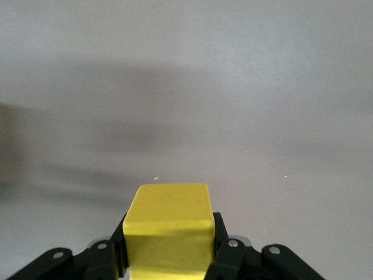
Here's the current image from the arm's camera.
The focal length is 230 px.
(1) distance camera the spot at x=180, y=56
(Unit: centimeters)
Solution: 36.2 centimetres.
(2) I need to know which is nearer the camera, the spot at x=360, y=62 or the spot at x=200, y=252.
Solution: The spot at x=200, y=252.
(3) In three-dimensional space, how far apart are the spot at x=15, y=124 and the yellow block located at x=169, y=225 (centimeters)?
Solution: 43.1 centimetres.
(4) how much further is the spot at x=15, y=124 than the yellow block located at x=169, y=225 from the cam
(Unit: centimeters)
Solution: 29.4 centimetres.
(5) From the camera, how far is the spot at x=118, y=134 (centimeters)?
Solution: 40.8 centimetres.
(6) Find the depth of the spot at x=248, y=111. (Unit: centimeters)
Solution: 38.5 centimetres.
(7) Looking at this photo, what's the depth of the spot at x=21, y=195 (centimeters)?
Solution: 45.8 centimetres.
